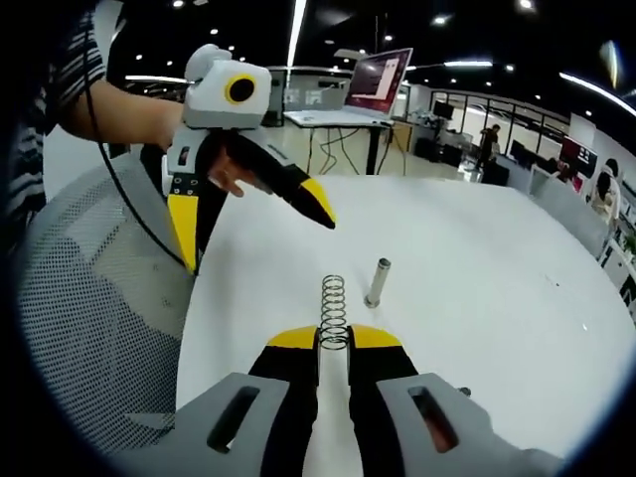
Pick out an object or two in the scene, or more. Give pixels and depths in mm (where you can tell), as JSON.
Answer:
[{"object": "spring", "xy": [332, 302]}, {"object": "open laptop", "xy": [378, 79], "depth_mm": 526}, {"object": "pin", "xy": [378, 284], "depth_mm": 193}]

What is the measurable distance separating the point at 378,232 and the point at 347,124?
322mm

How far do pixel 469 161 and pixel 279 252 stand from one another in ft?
16.46

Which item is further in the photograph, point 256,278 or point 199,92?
point 256,278

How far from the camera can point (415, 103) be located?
455.9cm

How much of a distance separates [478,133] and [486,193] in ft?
16.40

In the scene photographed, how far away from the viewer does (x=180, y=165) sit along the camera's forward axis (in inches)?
4.94

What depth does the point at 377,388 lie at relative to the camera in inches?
2.12

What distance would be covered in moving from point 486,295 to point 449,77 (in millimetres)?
6179

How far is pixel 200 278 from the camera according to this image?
0.715 ft

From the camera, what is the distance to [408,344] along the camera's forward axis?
0.560 ft

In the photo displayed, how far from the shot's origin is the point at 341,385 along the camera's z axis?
0.14m

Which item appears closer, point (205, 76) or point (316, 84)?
point (205, 76)

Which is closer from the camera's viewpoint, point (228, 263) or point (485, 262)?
point (228, 263)

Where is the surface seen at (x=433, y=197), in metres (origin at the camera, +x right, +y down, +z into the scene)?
(0.274, -0.101, 0.481)

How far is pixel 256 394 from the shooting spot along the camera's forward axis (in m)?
0.05

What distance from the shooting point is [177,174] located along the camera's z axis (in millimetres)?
122

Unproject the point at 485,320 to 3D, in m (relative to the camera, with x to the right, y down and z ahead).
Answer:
(0.193, 0.101, 0.186)
